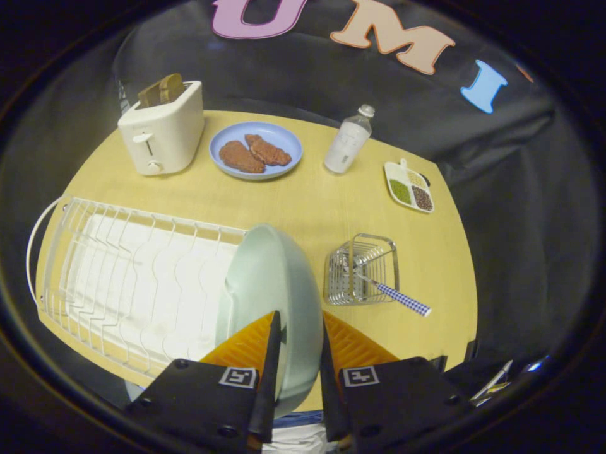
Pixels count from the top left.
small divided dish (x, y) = (x=409, y=187)
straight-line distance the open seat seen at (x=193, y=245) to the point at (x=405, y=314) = Not in the image
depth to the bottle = 14 in
